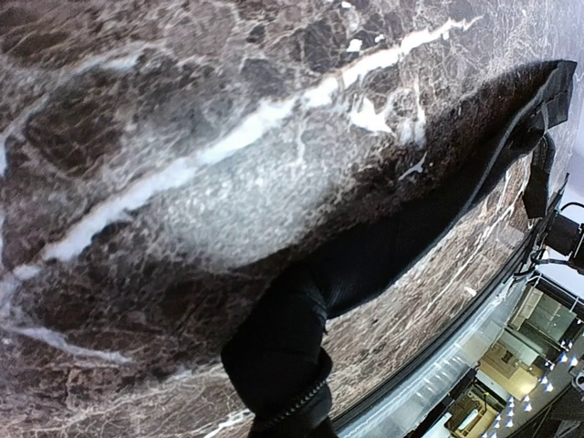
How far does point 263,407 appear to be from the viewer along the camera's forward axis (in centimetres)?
7.0

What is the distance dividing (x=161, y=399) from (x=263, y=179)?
83 millimetres

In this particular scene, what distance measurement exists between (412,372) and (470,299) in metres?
0.092

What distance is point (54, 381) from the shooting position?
0.214 ft

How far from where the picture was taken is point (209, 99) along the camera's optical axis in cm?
6.1

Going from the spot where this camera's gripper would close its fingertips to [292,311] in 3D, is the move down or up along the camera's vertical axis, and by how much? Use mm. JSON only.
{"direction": "up", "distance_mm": 28}

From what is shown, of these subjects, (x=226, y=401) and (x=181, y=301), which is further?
(x=226, y=401)

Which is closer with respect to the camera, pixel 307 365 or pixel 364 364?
pixel 307 365

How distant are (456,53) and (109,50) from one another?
11.9 cm

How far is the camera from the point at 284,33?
63mm

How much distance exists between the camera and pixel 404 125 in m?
0.099

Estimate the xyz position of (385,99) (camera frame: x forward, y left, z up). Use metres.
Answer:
(0.088, -0.031, 0.037)

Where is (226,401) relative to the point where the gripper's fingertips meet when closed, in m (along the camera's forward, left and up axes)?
(0.020, 0.026, -0.020)

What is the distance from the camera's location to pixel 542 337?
2.996m

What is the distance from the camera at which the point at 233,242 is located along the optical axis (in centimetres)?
8.1

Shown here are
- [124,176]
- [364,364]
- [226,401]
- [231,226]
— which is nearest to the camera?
[124,176]

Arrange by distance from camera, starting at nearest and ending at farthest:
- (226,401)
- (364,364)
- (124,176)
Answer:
1. (124,176)
2. (226,401)
3. (364,364)

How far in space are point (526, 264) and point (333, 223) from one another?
485mm

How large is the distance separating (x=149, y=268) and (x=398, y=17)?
0.326 ft

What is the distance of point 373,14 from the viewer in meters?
0.072

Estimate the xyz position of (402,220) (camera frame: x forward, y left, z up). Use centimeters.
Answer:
(10.7, -4.3, 0.0)

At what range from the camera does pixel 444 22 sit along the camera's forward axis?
0.088 meters

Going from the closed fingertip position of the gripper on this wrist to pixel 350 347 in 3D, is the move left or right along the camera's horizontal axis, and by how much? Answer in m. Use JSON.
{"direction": "right", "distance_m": 0.032}

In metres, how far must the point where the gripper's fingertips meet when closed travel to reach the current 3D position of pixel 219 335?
0.029

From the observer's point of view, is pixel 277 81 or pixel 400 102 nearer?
pixel 277 81

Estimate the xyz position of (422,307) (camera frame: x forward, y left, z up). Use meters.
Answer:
(0.185, -0.089, -0.056)

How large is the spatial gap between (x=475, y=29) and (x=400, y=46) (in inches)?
2.28
